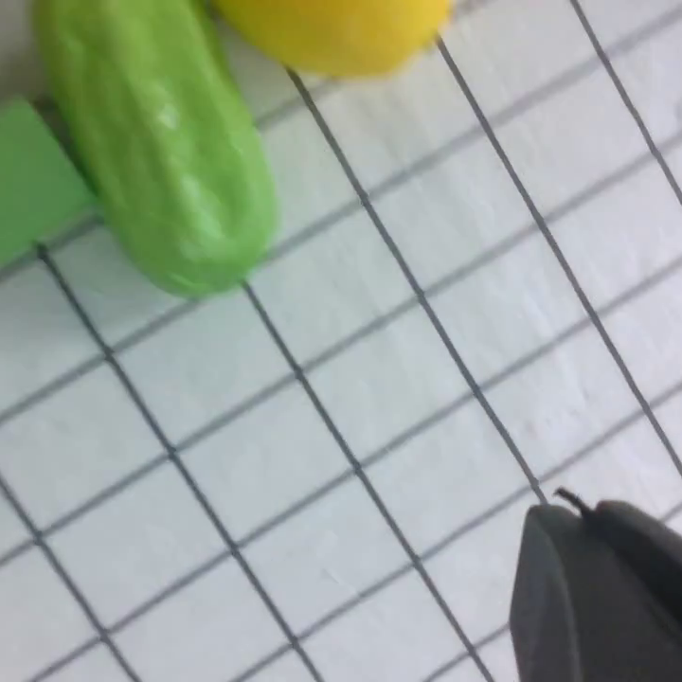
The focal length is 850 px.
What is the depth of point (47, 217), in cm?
23.0
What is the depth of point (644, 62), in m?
0.30
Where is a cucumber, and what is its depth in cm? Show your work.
Pixel: (150, 102)
Endpoints: (83, 164), (240, 98)
Size in the image = sqrt((240 - 83)**2 + (164 - 98)**2) = 170 px
Physical size ~ 4.7 cm
Depth = focal length * physical size / size in the image = 850 * 4.7 / 170 = 23.5 cm
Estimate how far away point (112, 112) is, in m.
0.23
